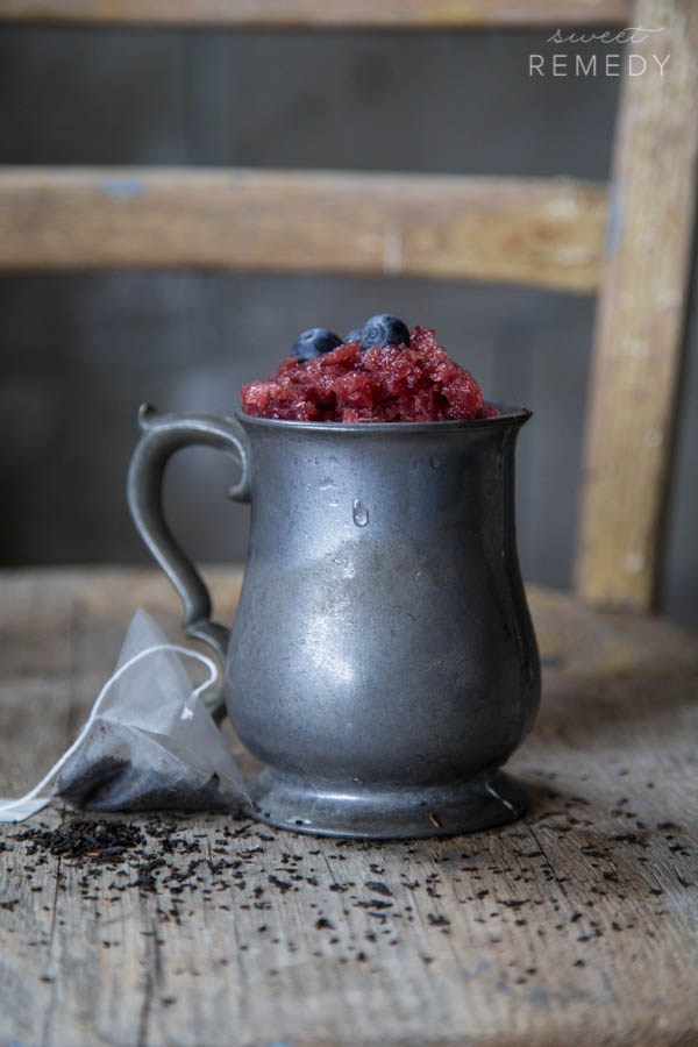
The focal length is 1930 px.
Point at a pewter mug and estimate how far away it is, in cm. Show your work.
Position in the image: (365, 618)
Opposite edges: (299, 422), (442, 834)
Size in pixels = √((442 - 299)² + (834 - 422)²) = 436 px
Real size ≈ 12.3 cm
Distance from the camera = focal length · real size / size in pixels = 1930 · 12.3 / 436 = 54.4 cm
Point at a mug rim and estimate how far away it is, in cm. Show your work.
Position in the image: (393, 428)
Opposite edges: (240, 421), (531, 414)
Size in pixels = √((531 - 240)² + (421 - 414)²) = 291 px
Real size ≈ 8.1 cm
Distance from the camera = focal length · real size / size in pixels = 1930 · 8.1 / 291 = 53.7 cm
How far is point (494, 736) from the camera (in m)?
0.548
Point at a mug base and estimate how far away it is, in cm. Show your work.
Position in the image: (385, 807)
Opposite edges: (246, 810), (525, 807)
Size in pixels = √((525 - 246)² + (810 - 807)²) = 279 px
Real size ≈ 8.0 cm
Distance from the camera = focal length · real size / size in pixels = 1930 · 8.0 / 279 = 55.3 cm
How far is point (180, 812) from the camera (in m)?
0.566
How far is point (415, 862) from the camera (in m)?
0.532
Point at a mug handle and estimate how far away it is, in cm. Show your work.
Position in the image: (152, 508)
Opposite edges: (176, 415), (192, 636)
Size in pixels = √((192 - 176)² + (636 - 415)²) = 222 px
Real size ≈ 6.8 cm
Distance from the camera = focal length · real size / size in pixels = 1930 · 6.8 / 222 = 59.1 cm
